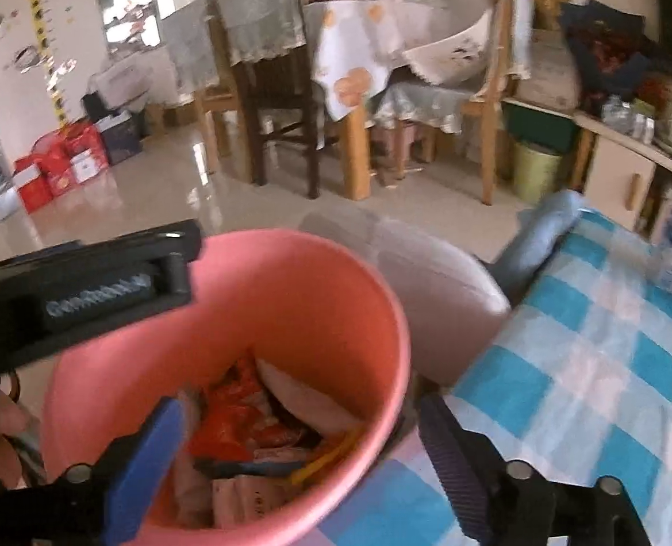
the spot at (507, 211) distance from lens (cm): 129
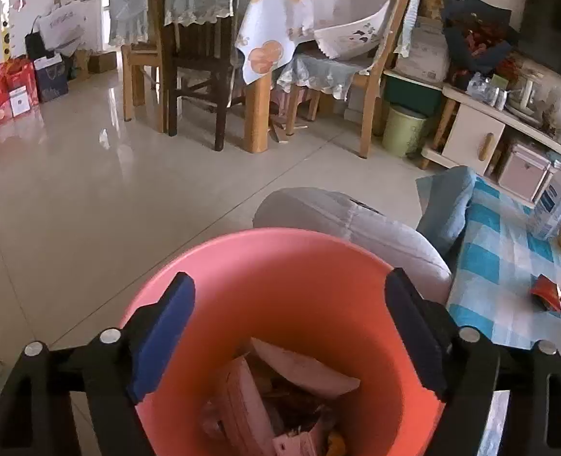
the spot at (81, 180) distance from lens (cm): 110
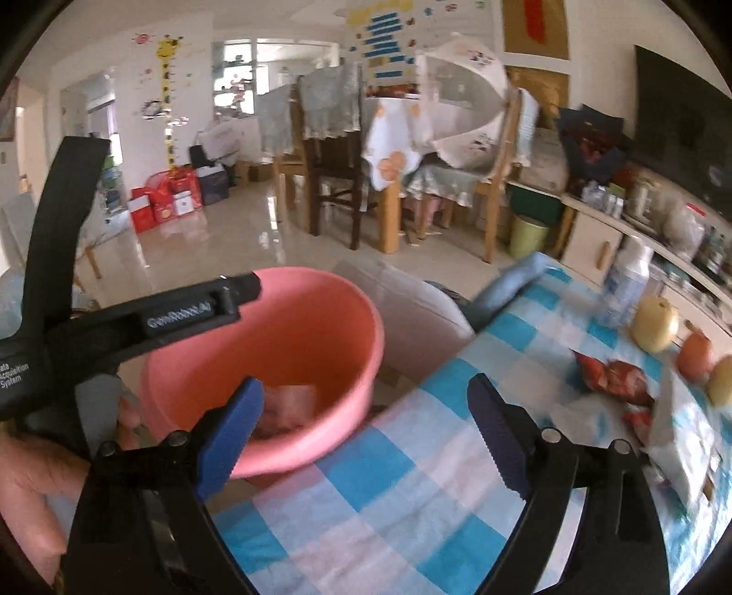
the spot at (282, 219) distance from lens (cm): 190
